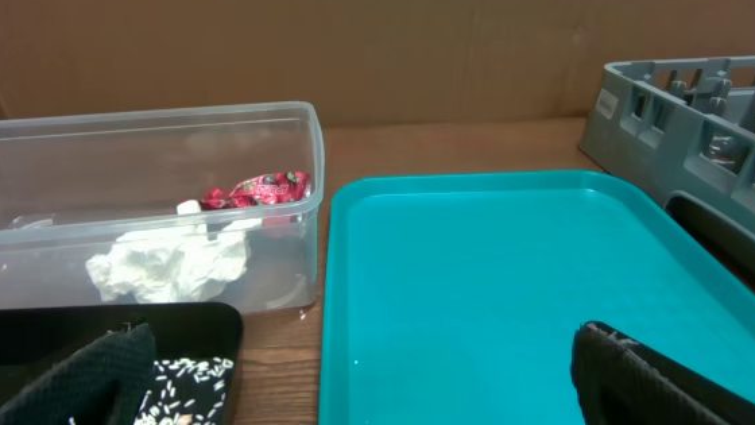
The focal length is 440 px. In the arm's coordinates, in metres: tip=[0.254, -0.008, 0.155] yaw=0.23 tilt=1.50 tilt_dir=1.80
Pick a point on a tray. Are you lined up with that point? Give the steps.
Tray: pixel (481, 261)
Where the gripper would land, going straight down: below the image
Offset right in the image ~ 0.097 m
Offset up in the image ~ 0.220 m
Image right, in the arm's axes = (cos(yaw), sin(yaw)) = (cos(0.23), sin(0.23)) = (0.974, 0.228)
Image up, in the arm's axes = (-sin(yaw), cos(yaw)) = (-0.228, 0.974)
Move = offset right * image right + offset up * image up = 0.097 * (0.974, 0.228) + 0.220 * (-0.228, 0.974) = (0.044, 0.236) m
Target = tip + move = (0.254, -0.008) + (0.044, 0.236) = (0.298, 0.228) m
Length of the move = sqrt(0.044**2 + 0.236**2) = 0.240 m
Lined up (within 0.02 m)? 0.240 >= 0.02, so no
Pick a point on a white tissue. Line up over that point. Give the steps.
White tissue: pixel (165, 265)
Where the gripper would land, going straight down: below the image
Offset right in the image ~ -0.128 m
Offset up in the image ~ 0.150 m
Image right, in the arm's axes = (cos(yaw), sin(yaw)) = (cos(0.23), sin(0.23)) = (0.974, 0.228)
Image up, in the arm's axes = (-sin(yaw), cos(yaw)) = (-0.228, 0.974)
Move = offset right * image right + offset up * image up = -0.128 * (0.974, 0.228) + 0.150 * (-0.228, 0.974) = (-0.159, 0.117) m
Target = tip + move = (0.254, -0.008) + (-0.159, 0.117) = (0.095, 0.109) m
Length of the move = sqrt((-0.159)**2 + 0.117**2) = 0.197 m
Lined up to begin with (within 0.02 m)? 0.197 >= 0.02, so no
